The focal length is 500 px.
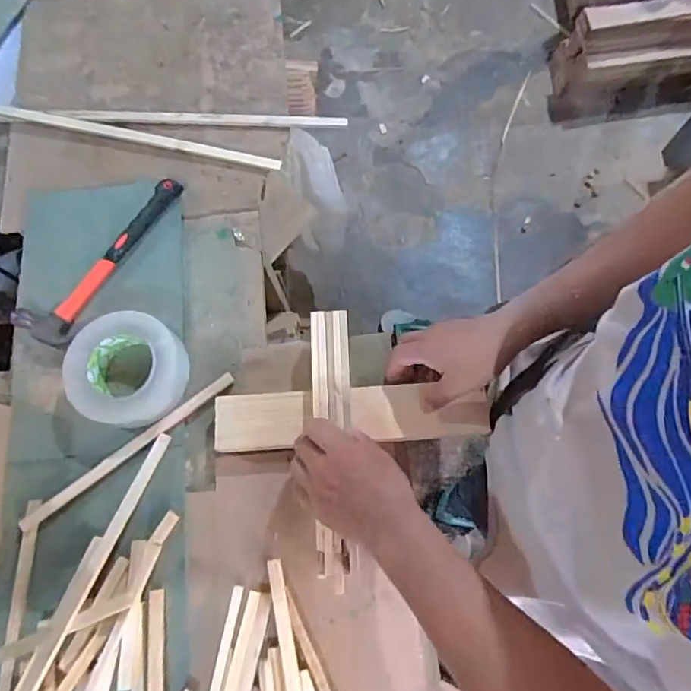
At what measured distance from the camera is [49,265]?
0.719 metres

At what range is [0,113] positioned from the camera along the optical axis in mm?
747

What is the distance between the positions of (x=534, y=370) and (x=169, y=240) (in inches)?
19.31

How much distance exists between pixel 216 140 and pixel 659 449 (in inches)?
26.43

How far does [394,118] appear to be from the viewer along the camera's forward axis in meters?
1.654

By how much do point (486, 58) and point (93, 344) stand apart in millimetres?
1676

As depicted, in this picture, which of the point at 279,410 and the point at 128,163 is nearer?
the point at 279,410

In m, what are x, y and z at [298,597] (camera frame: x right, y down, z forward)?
(-0.051, 0.269, 0.538)

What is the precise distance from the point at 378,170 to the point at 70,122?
3.474 feet

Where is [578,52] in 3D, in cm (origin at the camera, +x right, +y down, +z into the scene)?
(68.9, -86.8, 146.3)

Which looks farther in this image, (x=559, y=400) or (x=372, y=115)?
(x=372, y=115)

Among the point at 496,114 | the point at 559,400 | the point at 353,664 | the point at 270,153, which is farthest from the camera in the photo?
the point at 496,114

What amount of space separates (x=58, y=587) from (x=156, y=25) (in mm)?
822

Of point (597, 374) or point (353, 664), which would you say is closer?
point (597, 374)

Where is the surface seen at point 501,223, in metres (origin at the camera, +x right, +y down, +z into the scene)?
(0.476, -0.376, 1.524)

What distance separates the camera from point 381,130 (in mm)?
1643

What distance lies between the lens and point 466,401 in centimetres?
57.1

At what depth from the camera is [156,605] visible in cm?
54.0

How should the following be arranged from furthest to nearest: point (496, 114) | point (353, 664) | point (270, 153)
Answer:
point (496, 114), point (270, 153), point (353, 664)

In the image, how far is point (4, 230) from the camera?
27.34 inches

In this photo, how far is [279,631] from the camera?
1.733 feet

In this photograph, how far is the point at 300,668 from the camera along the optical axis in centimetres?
52.1

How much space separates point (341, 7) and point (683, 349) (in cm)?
200.3
